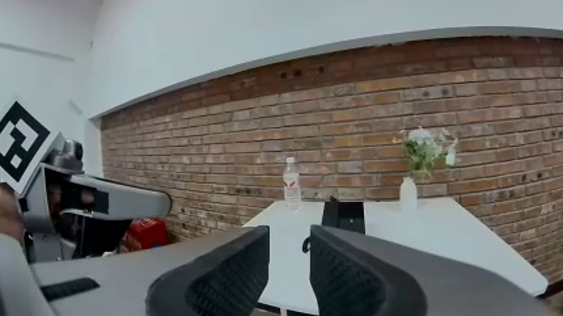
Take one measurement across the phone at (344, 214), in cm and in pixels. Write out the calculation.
Physical size ≈ 11.2 cm
Endpoints: (324, 211), (363, 218)
Size in the image = sqrt((363 - 324)^2 + (218 - 211)^2) = 40 px
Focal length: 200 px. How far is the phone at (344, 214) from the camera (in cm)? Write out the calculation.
Depth = focal length * physical size / size in the image = 200 * 11.2 / 40 = 56.0 cm
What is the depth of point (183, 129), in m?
1.269
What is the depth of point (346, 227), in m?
0.487
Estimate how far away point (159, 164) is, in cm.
138.2
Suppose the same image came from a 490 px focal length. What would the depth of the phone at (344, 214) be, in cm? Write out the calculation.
Depth = focal length * physical size / size in the image = 490 * 11.2 / 40 = 137.2 cm
